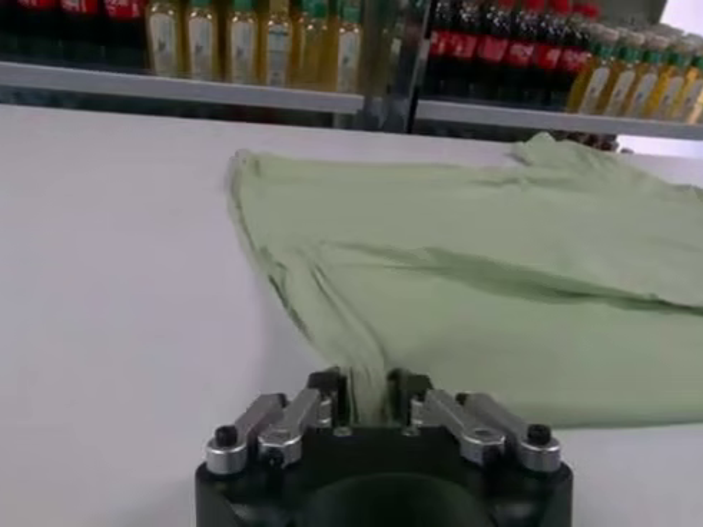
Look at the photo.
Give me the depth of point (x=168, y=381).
221 mm
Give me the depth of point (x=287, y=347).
254 mm
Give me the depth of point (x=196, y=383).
223 mm
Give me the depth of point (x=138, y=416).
202 mm
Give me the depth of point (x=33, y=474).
174 mm
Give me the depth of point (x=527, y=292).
317 mm
